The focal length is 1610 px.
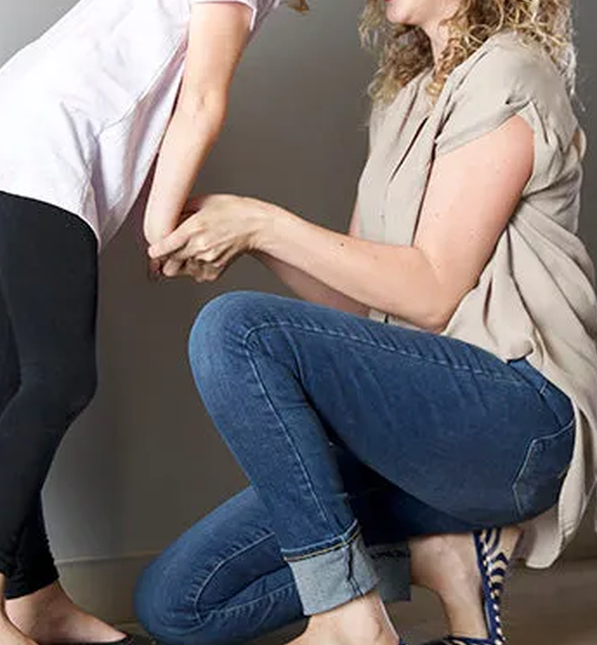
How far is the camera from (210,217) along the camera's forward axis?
82.3 inches

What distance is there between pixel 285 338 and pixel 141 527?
71cm

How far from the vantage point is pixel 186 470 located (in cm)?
262

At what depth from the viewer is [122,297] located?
252cm

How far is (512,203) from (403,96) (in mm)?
303

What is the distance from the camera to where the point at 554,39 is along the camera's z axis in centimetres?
220

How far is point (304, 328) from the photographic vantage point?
198cm

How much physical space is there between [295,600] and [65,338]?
0.52m

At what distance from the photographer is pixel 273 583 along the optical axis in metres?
2.25

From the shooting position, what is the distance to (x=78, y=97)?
6.64 ft

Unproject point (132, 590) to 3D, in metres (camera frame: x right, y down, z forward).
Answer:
(-0.26, 0.42, 2.53)

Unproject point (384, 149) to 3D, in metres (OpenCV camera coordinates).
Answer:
(0.12, -0.25, 2.30)

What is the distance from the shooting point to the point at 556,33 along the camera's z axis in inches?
87.3

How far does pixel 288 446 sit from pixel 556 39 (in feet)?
2.29

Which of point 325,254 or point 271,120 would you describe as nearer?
point 325,254

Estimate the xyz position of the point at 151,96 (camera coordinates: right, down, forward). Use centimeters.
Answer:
(-19, -29, 208)

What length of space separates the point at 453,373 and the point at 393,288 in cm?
15

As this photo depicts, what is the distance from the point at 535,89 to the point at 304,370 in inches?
19.4

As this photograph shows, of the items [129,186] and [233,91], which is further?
[233,91]

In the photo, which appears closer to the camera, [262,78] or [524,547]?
[524,547]

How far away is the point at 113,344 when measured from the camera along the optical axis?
2516 millimetres
